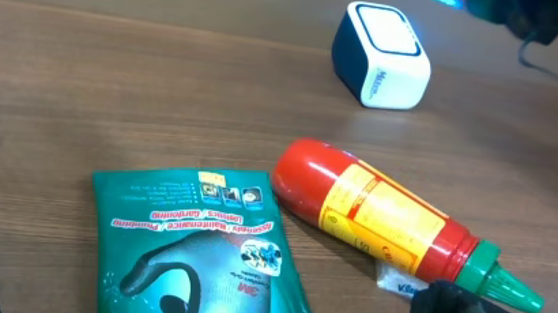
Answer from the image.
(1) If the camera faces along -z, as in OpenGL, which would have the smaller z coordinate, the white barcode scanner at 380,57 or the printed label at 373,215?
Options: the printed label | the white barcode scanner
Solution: the white barcode scanner
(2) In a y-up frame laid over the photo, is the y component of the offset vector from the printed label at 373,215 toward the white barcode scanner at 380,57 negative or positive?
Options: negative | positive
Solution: positive
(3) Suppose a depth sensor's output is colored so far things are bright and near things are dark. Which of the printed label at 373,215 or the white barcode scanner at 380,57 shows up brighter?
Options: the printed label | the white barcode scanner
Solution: the white barcode scanner
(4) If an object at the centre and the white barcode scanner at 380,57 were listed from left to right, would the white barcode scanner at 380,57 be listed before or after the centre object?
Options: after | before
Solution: after
